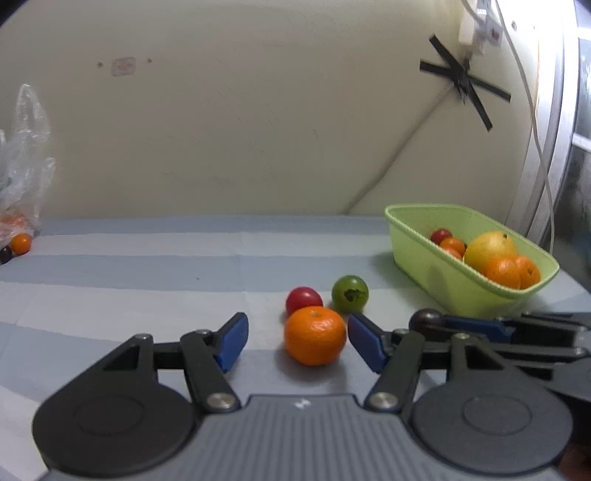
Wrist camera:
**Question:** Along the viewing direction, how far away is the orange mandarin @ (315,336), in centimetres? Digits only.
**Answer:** 15.0

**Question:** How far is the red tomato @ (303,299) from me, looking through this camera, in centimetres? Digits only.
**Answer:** 18.8

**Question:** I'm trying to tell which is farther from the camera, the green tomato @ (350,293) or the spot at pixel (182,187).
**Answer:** spot at pixel (182,187)

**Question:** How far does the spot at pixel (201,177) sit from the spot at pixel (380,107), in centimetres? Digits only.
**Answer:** 27.0

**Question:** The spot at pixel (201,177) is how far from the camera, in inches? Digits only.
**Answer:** 13.6

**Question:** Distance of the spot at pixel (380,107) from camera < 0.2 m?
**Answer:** No.

